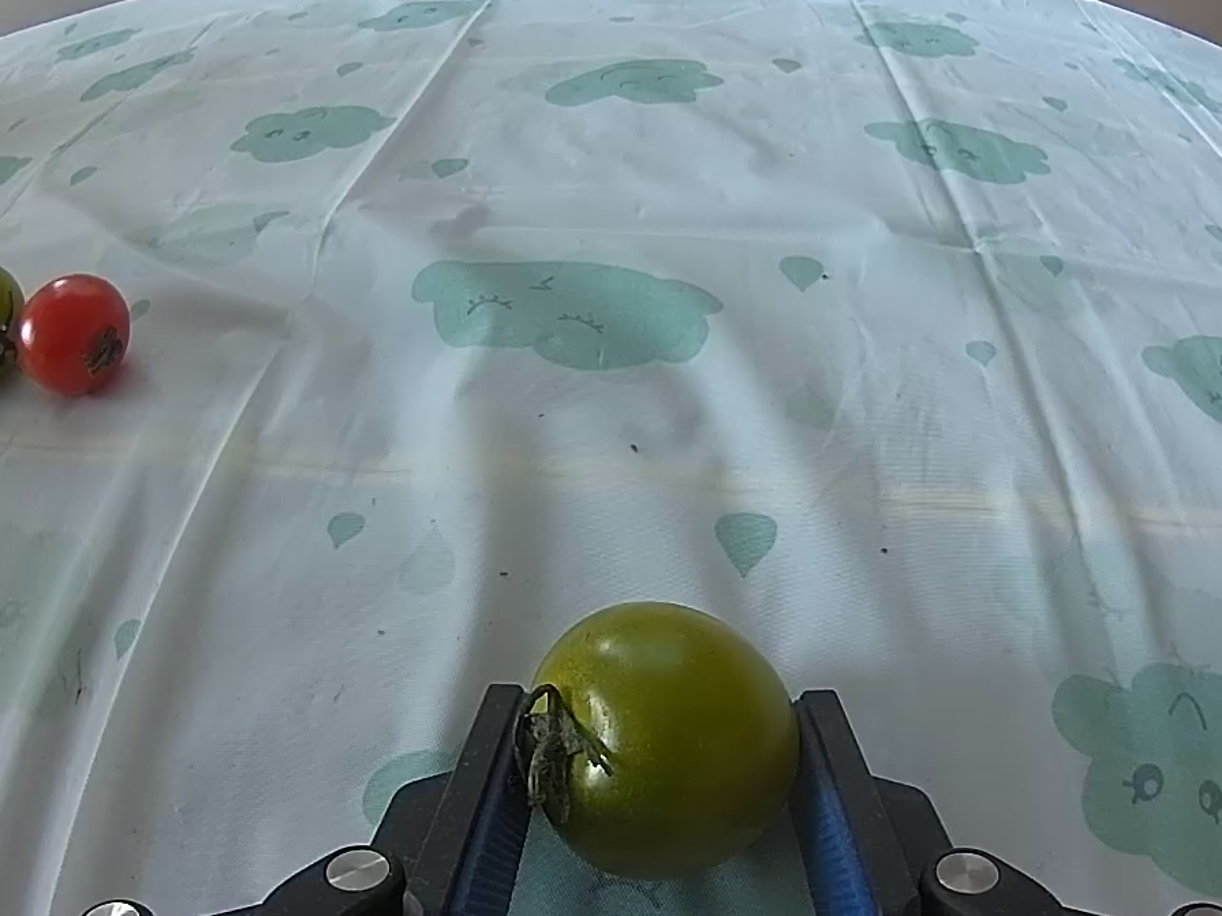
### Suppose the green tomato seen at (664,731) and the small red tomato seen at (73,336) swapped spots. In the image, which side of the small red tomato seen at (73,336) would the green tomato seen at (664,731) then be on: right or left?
Left

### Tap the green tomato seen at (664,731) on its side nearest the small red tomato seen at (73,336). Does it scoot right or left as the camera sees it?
Right

